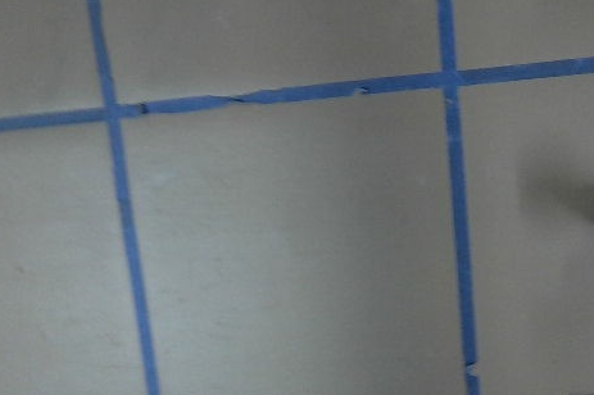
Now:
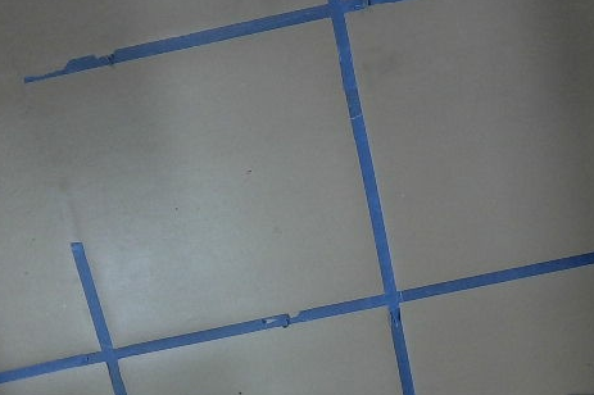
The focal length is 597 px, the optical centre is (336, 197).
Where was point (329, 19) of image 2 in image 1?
[103, 123]
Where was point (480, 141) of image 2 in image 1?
[258, 275]
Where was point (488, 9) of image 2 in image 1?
[272, 133]
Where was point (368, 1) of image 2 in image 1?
[145, 110]
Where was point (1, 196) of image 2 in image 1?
out of view
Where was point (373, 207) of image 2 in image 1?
[142, 327]
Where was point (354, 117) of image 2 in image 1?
[126, 230]
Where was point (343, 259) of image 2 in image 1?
[108, 377]
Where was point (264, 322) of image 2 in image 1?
out of view
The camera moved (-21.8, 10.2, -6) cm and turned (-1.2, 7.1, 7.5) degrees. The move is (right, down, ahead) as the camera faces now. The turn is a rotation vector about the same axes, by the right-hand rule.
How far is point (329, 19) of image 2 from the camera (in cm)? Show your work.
Same point in image 1: (103, 123)
Lens distortion: small
With the camera's turn undone = (103, 123) rotated by (1.2, -7.1, -7.5) degrees = (3, 144)
Shift in x = 3 - 329 = -326 px
Pixels from centre = 3 - 336 = -333 px
Depth = (focal length * move right - pixels from centre * move ahead) / shift = (597 * (-21.8) - (-333) * (-6)) / (-326) = (-13014.6 - 1998) / (-326) = -15012.6 / (-326) = 46.1 cm
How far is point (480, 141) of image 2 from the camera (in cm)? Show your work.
Same point in image 1: (258, 275)
Lens distortion: small
With the camera's turn undone = (258, 275) rotated by (1.2, -7.1, -7.5) degrees = (192, 279)
Shift in x = 192 - 480 = -288 px
Pixels from centre = 192 - 336 = -144 px
Depth = (focal length * move right - pixels from centre * move ahead) / shift = (597 * (-21.8) - (-144) * (-6)) / (-288) = (-13014.6 - 864) / (-288) = -13878.6 / (-288) = 48.2 cm
